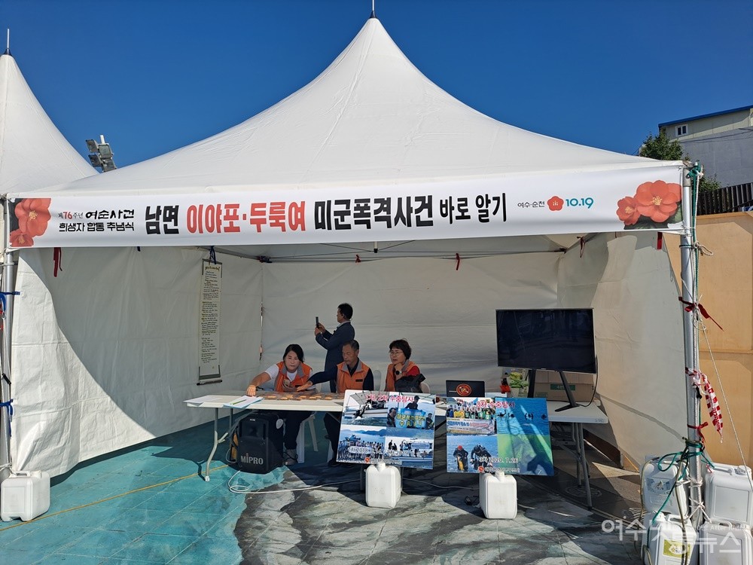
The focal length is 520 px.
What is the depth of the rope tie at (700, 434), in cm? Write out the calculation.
Edge pixels: (706, 422), (702, 447)
Actual size ≈ 16.0 cm
Apparent size = √((706 - 702)² + (447 - 422)²) = 25 px
Depth = focal length × actual size / apparent size = 520 × 16.0 / 25 = 332.8 cm
